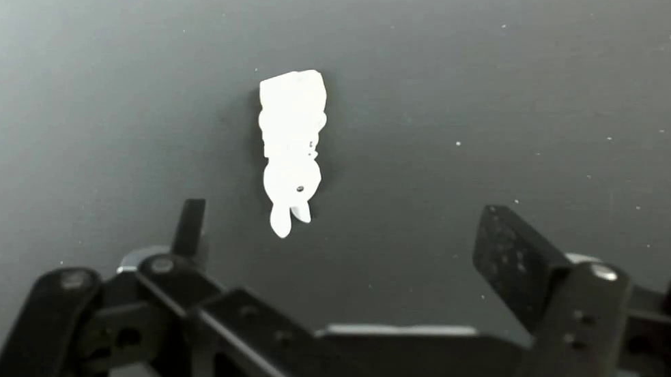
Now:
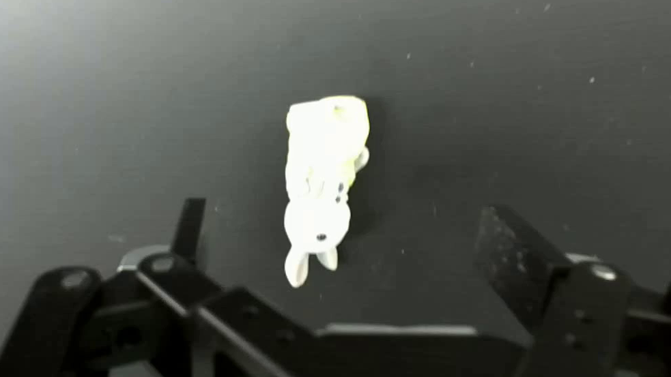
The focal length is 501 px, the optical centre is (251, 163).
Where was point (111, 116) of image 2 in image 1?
hidden
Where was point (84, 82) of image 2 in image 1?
hidden
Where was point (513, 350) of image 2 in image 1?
on the gripper
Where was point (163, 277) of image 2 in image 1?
on the gripper
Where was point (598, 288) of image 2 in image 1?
on the gripper
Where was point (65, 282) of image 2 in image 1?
on the gripper
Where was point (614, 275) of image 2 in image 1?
on the gripper
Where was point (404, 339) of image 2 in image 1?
on the gripper
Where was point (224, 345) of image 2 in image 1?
on the gripper
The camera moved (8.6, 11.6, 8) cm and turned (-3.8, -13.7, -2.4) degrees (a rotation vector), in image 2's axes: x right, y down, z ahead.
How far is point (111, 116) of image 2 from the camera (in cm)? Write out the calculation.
In image 1: hidden, so can't triangulate
Estimated depth ≈ 27.9 cm
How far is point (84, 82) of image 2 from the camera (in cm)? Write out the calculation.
In image 1: hidden, so can't triangulate
Estimated depth ≈ 27.5 cm
